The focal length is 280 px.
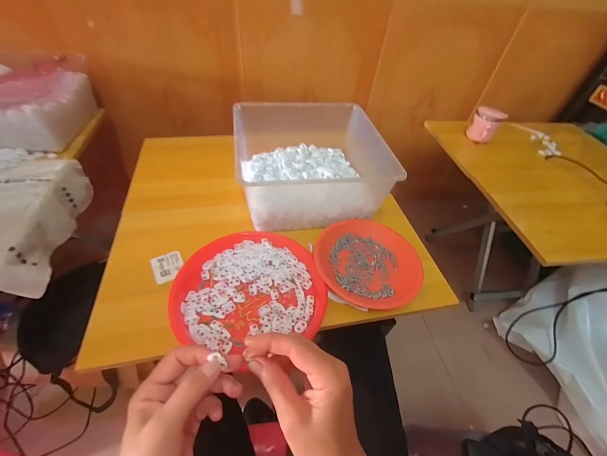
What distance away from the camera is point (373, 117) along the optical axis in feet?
3.391

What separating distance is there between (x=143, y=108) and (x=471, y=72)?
1070 millimetres

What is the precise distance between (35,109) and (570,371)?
1.413 meters

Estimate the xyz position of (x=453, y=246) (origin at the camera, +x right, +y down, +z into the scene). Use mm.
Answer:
(597, 74, 1111)

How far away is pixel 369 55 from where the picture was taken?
2.785 ft

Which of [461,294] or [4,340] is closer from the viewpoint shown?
[4,340]

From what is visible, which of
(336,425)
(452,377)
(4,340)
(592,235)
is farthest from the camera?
(452,377)

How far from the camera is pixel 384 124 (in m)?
1.054

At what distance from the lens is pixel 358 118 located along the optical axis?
65.3cm

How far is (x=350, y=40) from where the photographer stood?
0.827 meters

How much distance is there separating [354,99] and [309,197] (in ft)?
1.744

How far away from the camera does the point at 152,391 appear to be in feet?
0.784

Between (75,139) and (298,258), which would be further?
(75,139)

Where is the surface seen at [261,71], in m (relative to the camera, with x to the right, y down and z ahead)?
(-0.128, -0.477, 0.851)

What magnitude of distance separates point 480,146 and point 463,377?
0.743 metres

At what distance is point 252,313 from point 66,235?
47.1 centimetres

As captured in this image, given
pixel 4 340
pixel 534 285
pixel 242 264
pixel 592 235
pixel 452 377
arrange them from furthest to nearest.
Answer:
pixel 534 285 > pixel 452 377 > pixel 592 235 > pixel 4 340 > pixel 242 264

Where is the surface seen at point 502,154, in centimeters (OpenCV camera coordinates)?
(63.6, -23.6, 89.4)

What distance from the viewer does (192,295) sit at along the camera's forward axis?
45.2cm

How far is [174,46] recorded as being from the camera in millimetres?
783

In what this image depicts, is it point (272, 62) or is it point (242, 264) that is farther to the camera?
point (272, 62)

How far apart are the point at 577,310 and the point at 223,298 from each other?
1.013 meters

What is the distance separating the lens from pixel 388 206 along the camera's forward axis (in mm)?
649
